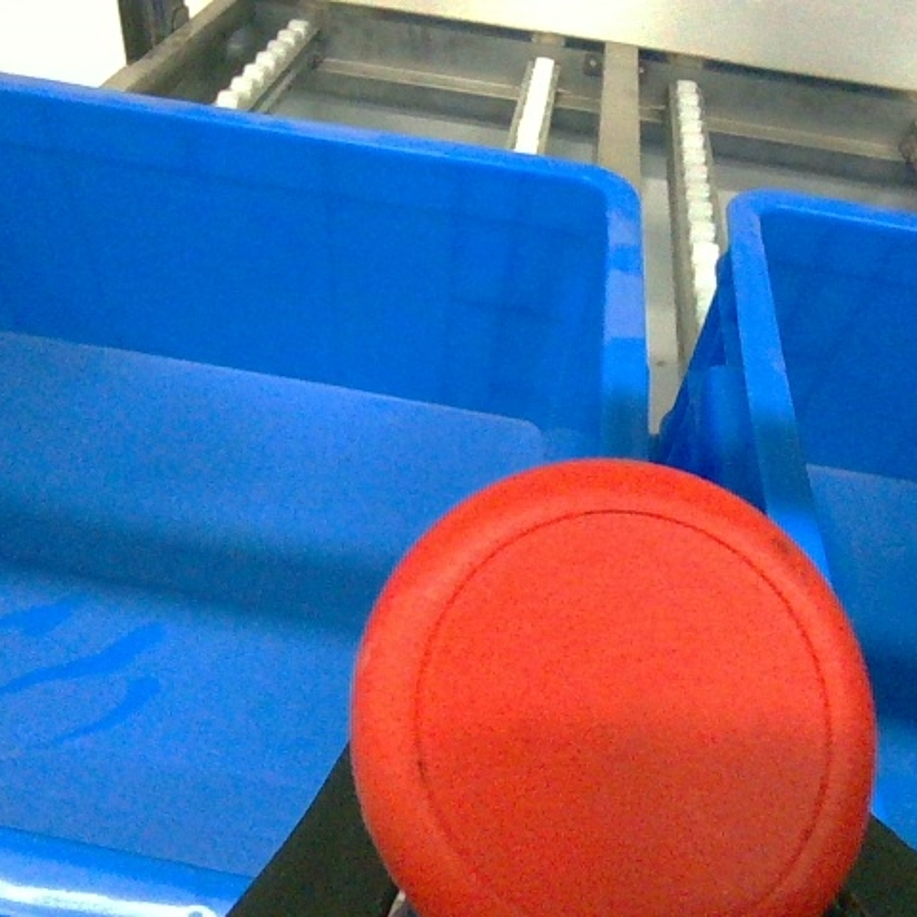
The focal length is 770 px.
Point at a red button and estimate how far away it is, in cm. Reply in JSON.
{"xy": [616, 696], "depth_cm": 6.4}
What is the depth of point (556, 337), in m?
0.396
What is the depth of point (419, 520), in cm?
40.0
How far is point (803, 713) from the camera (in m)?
0.064
